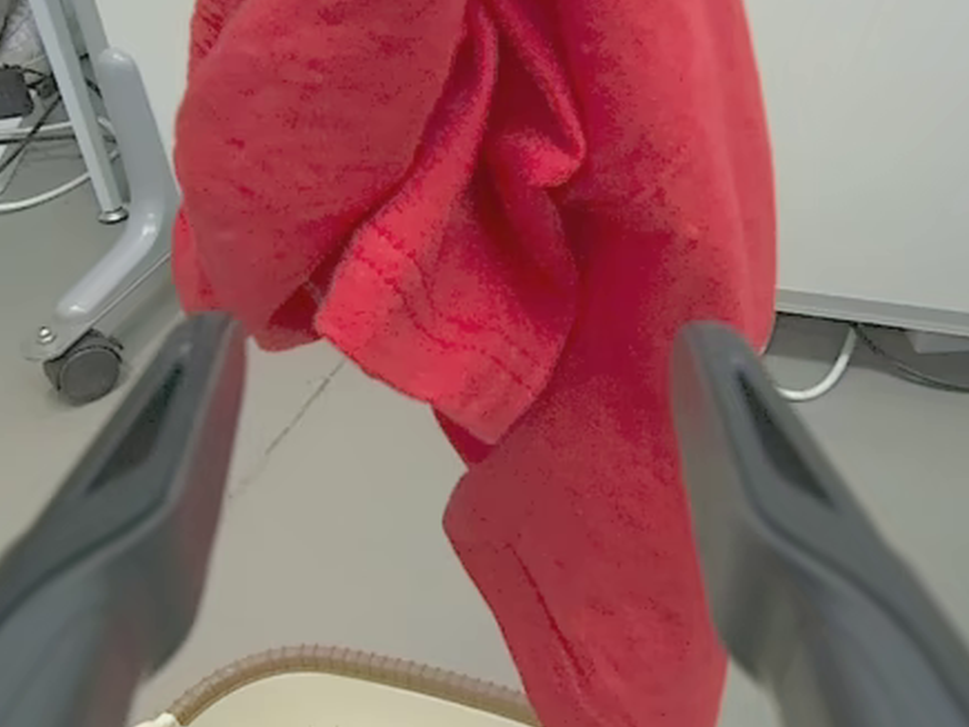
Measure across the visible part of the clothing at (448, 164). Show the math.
True size ≈ 9.0 cm
Endpoints: (181, 177), (767, 150)
Size in the image = sqrt((767 - 181)^2 + (177 - 150)^2) = 587 px
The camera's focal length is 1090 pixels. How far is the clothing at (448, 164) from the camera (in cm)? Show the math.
Depth = focal length * true size / size in the image = 1090 * 9.0 / 587 = 16.7 cm
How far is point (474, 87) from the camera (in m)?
0.151
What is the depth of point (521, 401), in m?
0.175
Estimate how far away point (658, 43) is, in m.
0.149
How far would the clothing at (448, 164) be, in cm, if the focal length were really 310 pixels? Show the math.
Depth = focal length * true size / size in the image = 310 * 9.0 / 587 = 4.8 cm
